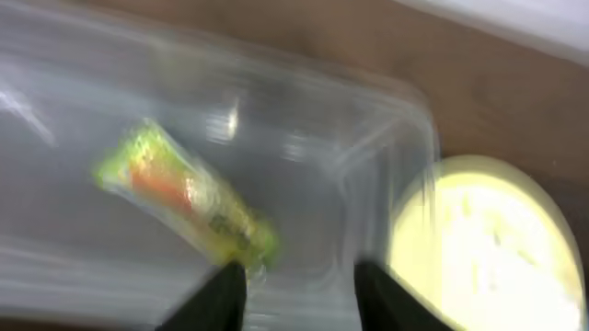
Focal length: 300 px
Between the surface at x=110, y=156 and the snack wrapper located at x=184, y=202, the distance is 0.071 m.
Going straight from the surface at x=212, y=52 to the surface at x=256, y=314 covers 0.220 m.
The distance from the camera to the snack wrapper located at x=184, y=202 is 0.210 m.
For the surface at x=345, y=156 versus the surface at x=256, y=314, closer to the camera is the surface at x=256, y=314.
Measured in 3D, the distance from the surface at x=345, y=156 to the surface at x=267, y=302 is 0.133 m.
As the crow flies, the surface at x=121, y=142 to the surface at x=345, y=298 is 0.211 m.
